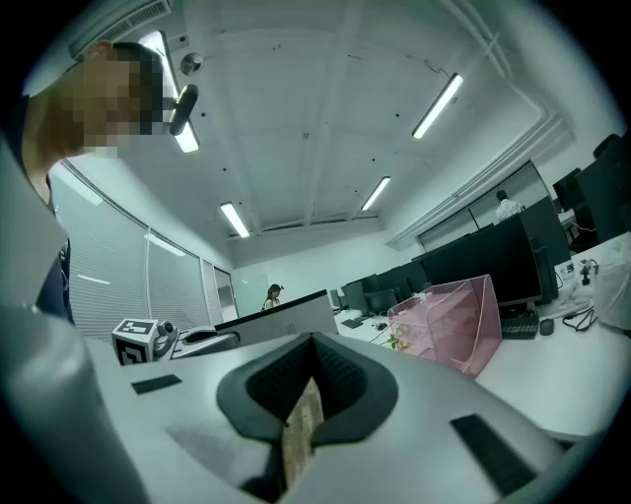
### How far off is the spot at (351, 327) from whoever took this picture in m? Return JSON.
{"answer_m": 1.38}

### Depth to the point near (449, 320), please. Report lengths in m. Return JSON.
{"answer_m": 0.34}

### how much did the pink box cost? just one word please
unknown

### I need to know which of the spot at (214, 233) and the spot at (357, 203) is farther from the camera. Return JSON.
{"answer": "spot at (357, 203)"}

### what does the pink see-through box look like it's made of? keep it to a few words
clear pink plastic or acrylic

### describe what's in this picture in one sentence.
a fisheye view from a gripper in a bright office, with a person with a blurred face on the left, a see-through pink box on a white desk, and rows of black monitors behind it.

